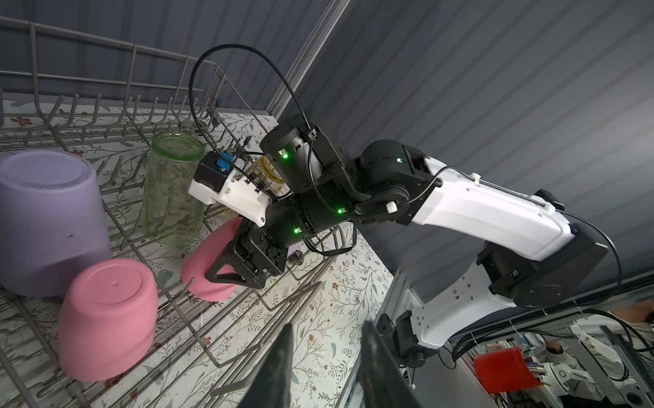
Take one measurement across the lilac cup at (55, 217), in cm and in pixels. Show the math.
Actual size ≈ 14.4 cm
Opposite edges: (55, 151), (55, 295)
Size in the image = 295 - 151 = 144 px
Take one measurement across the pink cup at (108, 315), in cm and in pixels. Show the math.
Actual size ≈ 11.7 cm
Opposite edges: (108, 260), (108, 378)
Size in the image = 378 - 260 = 118 px
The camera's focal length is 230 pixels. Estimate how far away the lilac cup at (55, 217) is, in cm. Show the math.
Distance from the camera = focal length × actual size / size in the image = 230 × 14.4 / 144 = 23.0 cm
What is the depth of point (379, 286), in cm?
70.3
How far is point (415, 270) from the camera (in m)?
0.788
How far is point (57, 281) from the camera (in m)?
0.238
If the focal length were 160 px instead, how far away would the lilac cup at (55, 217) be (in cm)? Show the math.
Distance from the camera = focal length × actual size / size in the image = 160 × 14.4 / 144 = 16.0 cm
